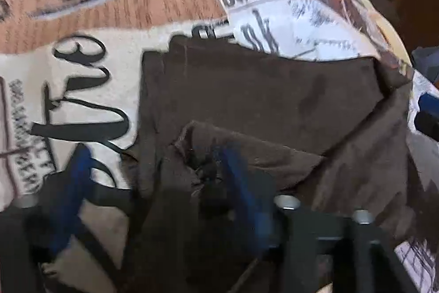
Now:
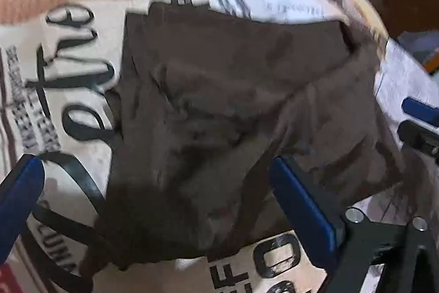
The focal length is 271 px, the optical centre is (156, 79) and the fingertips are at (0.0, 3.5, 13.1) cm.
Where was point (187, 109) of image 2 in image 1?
[216, 178]
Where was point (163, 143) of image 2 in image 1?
[187, 219]
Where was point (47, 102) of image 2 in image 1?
[55, 152]
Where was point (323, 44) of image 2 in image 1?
[358, 87]
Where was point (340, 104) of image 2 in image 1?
[377, 162]
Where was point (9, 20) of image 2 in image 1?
[13, 49]
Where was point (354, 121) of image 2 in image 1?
[389, 180]
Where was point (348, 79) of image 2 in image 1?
[385, 131]
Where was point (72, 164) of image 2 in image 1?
[85, 232]
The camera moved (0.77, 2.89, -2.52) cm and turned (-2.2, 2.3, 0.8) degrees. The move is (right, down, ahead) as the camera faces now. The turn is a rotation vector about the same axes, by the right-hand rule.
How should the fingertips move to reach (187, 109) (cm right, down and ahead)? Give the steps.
Match in image 1: (216, 178)
Lens distortion: too large to triangulate
Estimated depth ≈ 16.6 cm
Right of the camera = (x − centre x) × depth ÷ focal length = (187 − 156) × 16.6 ÷ 271 = 1.9 cm
Down from the camera = (y − centre y) × depth ÷ focal length = (109 − 79) × 16.6 ÷ 271 = 1.8 cm
Offset = (right, down, depth) − fingertips = (1.9, 1.8, 16.6) − (0.0, 3.5, 13.1) = (1.9, -1.7, 3.5) cm
Between the fingers? no
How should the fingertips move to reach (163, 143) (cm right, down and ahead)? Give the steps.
Match in image 1: (187, 219)
Lens distortion: too large to triangulate
Estimated depth ≈ 15.1 cm
Right of the camera = (x − centre x) × depth ÷ focal length = (163 − 156) × 15.1 ÷ 271 = 0.4 cm
Down from the camera = (y − centre y) × depth ÷ focal length = (143 − 79) × 15.1 ÷ 271 = 3.6 cm
Offset = (right, down, depth) − fingertips = (0.4, 3.6, 15.1) − (0.0, 3.5, 13.1) = (0.4, 0.1, 2.0) cm
Between the fingers? no
